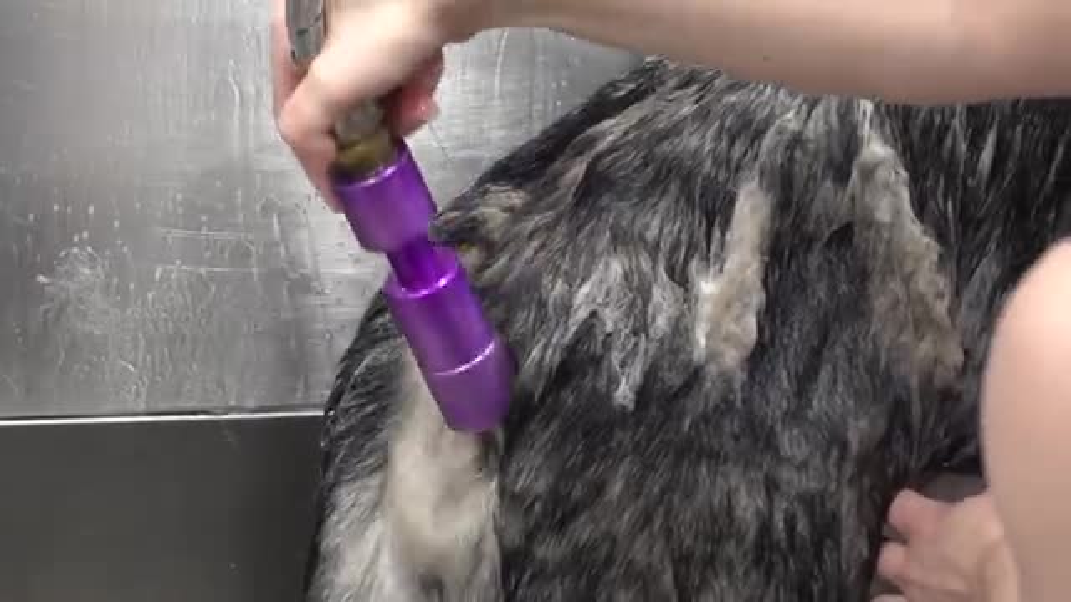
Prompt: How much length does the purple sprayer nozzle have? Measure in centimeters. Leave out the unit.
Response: 13.0

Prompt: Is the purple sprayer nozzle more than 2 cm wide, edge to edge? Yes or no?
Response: yes

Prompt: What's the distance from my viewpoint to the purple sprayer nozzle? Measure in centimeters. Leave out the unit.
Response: 115.7

